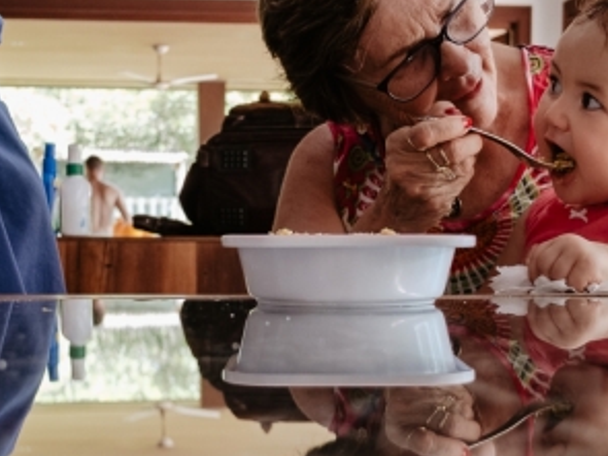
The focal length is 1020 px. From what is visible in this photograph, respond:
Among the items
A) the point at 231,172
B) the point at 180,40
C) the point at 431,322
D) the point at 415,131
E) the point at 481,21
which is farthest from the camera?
the point at 180,40

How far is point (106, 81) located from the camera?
415 inches

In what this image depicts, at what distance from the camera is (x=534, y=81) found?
1472 mm

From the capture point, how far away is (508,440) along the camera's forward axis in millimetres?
271

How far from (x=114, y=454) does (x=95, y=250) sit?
6.11 ft

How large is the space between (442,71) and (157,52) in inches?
304

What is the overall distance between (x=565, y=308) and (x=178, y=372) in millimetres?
430

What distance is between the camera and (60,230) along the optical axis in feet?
7.96

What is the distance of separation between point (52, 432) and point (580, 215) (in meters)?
1.11

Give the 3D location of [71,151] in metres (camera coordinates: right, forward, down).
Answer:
(-0.56, 2.44, -0.18)

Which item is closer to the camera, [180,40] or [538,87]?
[538,87]

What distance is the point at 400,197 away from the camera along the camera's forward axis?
3.91ft

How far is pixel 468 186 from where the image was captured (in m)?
1.43

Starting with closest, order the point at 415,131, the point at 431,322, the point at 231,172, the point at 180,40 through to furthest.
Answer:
the point at 431,322
the point at 415,131
the point at 231,172
the point at 180,40

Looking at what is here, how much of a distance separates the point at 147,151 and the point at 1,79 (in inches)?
78.3

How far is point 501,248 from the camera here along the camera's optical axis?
146 cm

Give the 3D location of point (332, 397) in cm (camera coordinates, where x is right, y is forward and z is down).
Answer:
(1, 35, 6)

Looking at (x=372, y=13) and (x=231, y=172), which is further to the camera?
(x=231, y=172)

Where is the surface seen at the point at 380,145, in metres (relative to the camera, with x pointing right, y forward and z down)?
(0.11, 1.45, -0.11)

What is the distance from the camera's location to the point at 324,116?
1436 millimetres

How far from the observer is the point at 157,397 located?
15.4 inches

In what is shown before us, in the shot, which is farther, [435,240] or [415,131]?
[415,131]

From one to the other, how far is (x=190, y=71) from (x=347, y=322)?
933 centimetres
